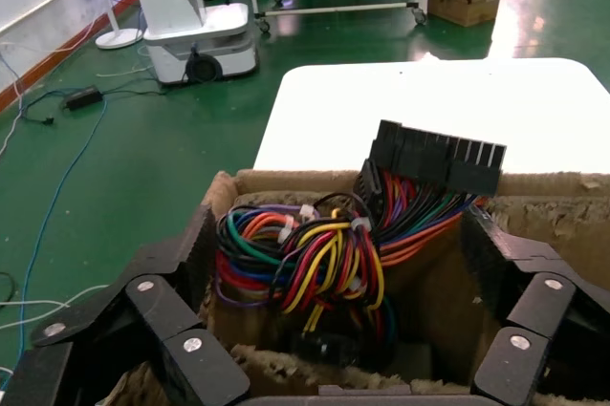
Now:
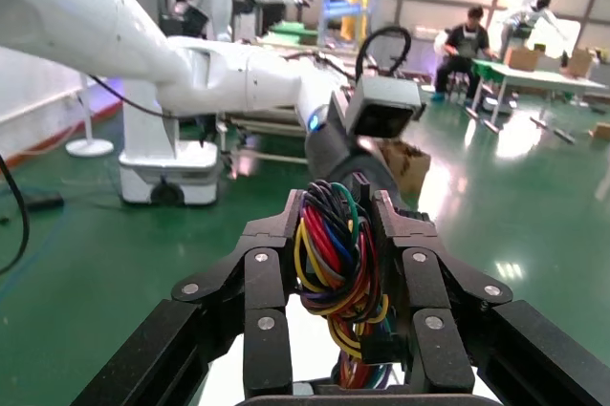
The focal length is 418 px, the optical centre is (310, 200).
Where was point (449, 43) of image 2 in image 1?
out of view
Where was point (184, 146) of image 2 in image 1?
[210, 12]
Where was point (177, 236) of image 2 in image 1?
[221, 111]
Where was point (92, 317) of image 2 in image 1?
[147, 200]
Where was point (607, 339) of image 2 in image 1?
out of view
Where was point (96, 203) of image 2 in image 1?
[134, 91]
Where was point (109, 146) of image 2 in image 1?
[137, 33]
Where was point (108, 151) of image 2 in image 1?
[137, 38]
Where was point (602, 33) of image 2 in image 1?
out of view
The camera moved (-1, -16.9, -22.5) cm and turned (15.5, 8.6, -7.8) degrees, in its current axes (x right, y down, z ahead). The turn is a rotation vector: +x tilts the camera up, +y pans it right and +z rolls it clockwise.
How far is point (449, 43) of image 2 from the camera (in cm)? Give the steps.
In image 1: out of view, so can't triangulate
Depth ≈ 614.0 cm
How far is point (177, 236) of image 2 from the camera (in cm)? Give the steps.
In image 1: (221, 111)
Lens distortion: small
With the camera's turn undone = (221, 111) rotated by (-15.5, -8.6, 7.8) degrees = (161, 208)
Shift in y = 208 − 236 = -28 px
Pixels from centre = 208 − 200 = 8 px
Depth = (focal length × move down − pixels from centre × move ahead) / shift = (418 × (-16.9) − 8 × (-22.5)) / (-28) = (-7064.2 − (-180)) / (-28) = -6884.2 / (-28) = 245.9 cm
